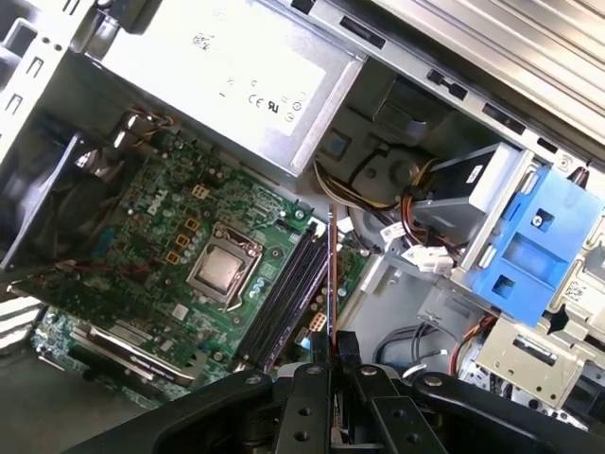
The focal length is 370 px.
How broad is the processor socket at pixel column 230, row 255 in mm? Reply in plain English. To grasp the processor socket at pixel column 230, row 255, the gripper must open about 49 mm.
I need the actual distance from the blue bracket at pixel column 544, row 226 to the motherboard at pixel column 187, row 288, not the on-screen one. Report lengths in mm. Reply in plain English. Measured in 3D, the distance from the blue bracket at pixel column 544, row 226 to the motherboard at pixel column 187, row 288 is 294 mm.
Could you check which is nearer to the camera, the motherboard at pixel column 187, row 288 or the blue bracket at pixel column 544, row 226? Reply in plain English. Of the motherboard at pixel column 187, row 288 and the blue bracket at pixel column 544, row 226, the lower depth value goes to the blue bracket.
